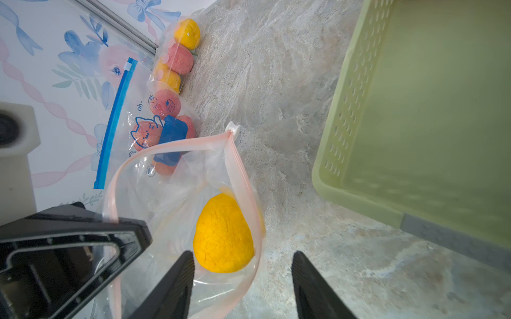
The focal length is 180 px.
[request] From the tips of the fingers, how far forward along the approach axis is the blue zipper located at (115,124)?
[reply] 25.9 cm forward.
[request] how much left or right till im lined up with the blue zipper located at (115,124)
[reply] About 23.9 cm to the left, I think.
